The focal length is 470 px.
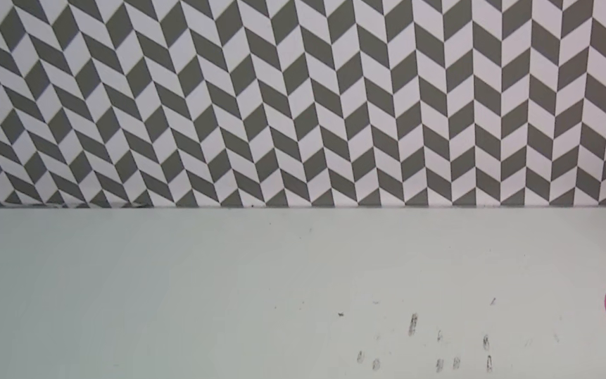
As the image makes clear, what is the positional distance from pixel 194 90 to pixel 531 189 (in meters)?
0.353

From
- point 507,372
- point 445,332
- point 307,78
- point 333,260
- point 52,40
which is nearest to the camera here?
point 507,372

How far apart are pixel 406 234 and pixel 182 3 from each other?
27.9 cm

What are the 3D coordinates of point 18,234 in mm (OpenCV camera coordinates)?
(-266, 49, 556)

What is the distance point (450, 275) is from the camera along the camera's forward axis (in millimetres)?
376

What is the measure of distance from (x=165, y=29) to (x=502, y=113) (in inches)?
12.79

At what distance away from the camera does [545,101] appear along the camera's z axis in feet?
1.407

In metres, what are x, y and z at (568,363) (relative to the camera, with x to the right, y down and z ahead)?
(0.172, 0.105, 0.266)

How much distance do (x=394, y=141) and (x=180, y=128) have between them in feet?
0.730

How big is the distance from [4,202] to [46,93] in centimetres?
15.4

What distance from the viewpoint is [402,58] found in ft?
1.497

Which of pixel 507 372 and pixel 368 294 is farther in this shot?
pixel 368 294

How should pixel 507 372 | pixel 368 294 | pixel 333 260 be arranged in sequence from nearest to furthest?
pixel 507 372 < pixel 368 294 < pixel 333 260

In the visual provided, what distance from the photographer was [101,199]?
62.2 cm

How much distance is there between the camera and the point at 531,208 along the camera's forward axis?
438 millimetres

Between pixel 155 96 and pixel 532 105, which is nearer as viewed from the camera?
pixel 532 105

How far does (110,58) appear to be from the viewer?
543mm

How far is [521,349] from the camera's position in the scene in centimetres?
28.6

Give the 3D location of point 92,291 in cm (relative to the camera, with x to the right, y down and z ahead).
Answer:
(-16.5, 8.4, 44.4)

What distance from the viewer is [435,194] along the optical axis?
0.497m

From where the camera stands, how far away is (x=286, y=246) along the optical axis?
0.461 metres

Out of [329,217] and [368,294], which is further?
[329,217]

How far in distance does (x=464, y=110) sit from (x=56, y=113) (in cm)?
41.9
